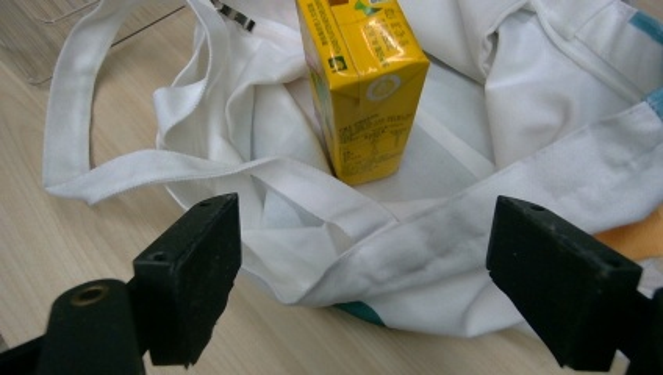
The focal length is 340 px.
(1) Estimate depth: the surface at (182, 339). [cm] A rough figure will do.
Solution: 7cm.
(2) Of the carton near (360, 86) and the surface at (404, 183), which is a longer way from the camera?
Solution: The surface at (404, 183).
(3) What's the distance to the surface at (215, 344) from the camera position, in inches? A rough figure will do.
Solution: 7in.
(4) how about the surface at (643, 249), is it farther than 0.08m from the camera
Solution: Yes.
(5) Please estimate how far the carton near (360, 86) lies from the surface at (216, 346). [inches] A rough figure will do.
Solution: 6in.
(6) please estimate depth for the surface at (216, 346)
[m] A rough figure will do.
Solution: 0.18m.
